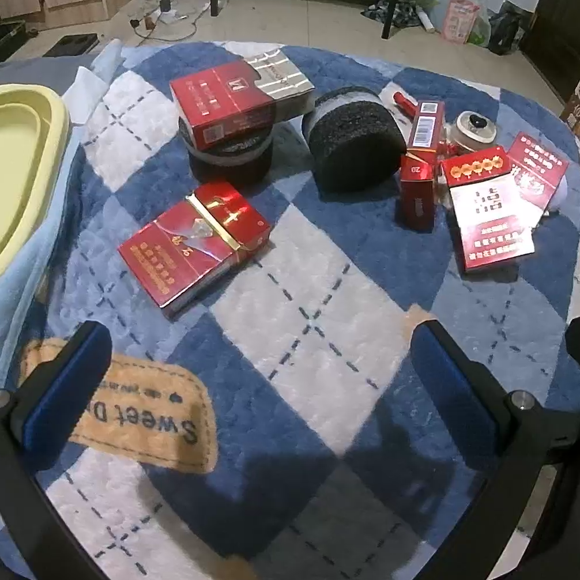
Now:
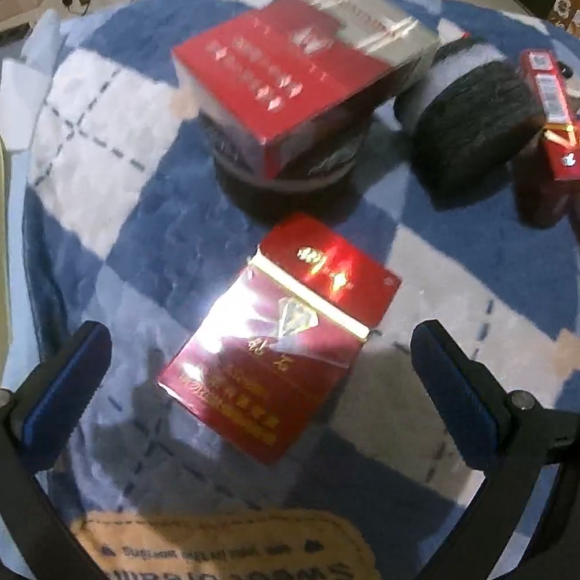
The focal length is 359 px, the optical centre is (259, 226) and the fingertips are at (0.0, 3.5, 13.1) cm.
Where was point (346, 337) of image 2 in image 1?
[226, 247]
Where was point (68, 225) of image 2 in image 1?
[98, 172]
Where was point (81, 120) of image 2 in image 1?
[121, 116]
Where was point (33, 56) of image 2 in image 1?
[99, 68]
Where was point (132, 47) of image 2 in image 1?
[165, 77]
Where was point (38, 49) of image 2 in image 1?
[103, 64]
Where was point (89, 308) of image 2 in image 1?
[95, 217]
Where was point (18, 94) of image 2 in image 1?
[85, 91]
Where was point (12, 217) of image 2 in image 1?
[65, 160]
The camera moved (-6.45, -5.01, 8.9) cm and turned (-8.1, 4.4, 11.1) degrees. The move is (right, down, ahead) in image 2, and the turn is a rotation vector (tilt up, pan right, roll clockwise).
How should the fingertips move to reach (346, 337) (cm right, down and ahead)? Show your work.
In image 1: (226, 247)
Lens distortion: small
Without the rotation = (226, 247) rotated by (8.1, -4.4, -11.1) degrees = (198, 205)
Parallax in x = 198 - 346 = -148 px
Pixels from centre = 198 - 259 = -61 px
Depth = (focal length * move right - pixels from centre * move ahead) / parallax = (359 * (-6.45) - (-61) * 8.9) / (-148) = (-2315.55 - (-542.9)) / (-148) = -1772.65 / (-148) = 12.0 cm
Right of the camera ≈ 3.1 cm
Down from the camera ≈ 3.9 cm
From the fingertips = (right, down, depth) - fingertips = (3.1, 3.9, 12.0) - (0.0, 3.5, 13.1) = (3.1, 0.4, -1.1) cm
Between the fingers? maybe
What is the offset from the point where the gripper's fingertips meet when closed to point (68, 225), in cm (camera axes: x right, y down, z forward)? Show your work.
In image 1: (98, 172)
Lens distortion: significant, but it mostly cancels in the depth
Without the rotation = (98, 172) rotated by (8.1, -4.4, -11.1) degrees = (46, 153)
Parallax in y = 153 - 225 = -72 px
Pixels from centre = 153 - 226 = -73 px
Depth = (focal length * move down - pixels from centre * move ahead) / parallax = (359 * (-5.01) - (-73) * 8.9) / (-72) = (-1798.59 - (-649.7)) / (-72) = -1148.89 / (-72) = 16.0 cm
Right of the camera ≈ -9.4 cm
Down from the camera ≈ -0.1 cm
From the fingertips = (right, down, depth) - fingertips = (-9.4, -0.1, 16.0) - (0.0, 3.5, 13.1) = (-9.4, -3.6, 2.9) cm
Between the fingers? no
